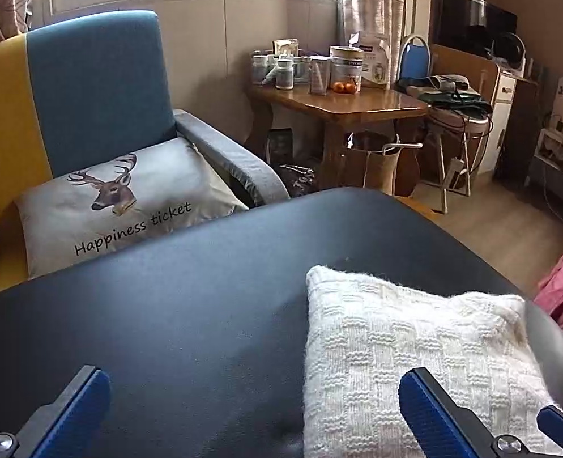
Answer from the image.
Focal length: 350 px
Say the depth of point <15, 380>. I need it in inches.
Roughly 10.9 inches.
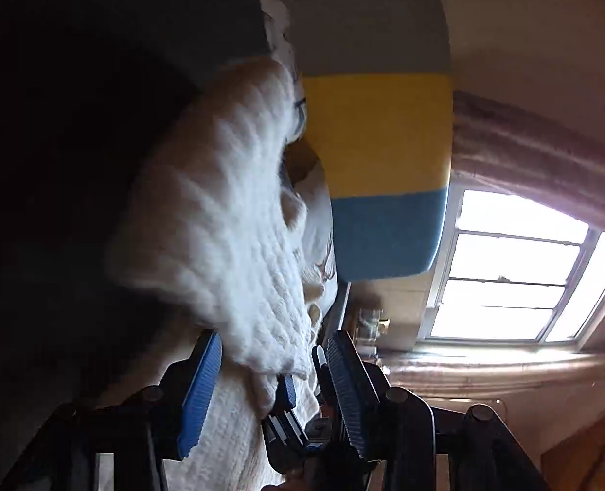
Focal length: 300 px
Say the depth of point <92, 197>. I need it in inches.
Roughly 4.8 inches.
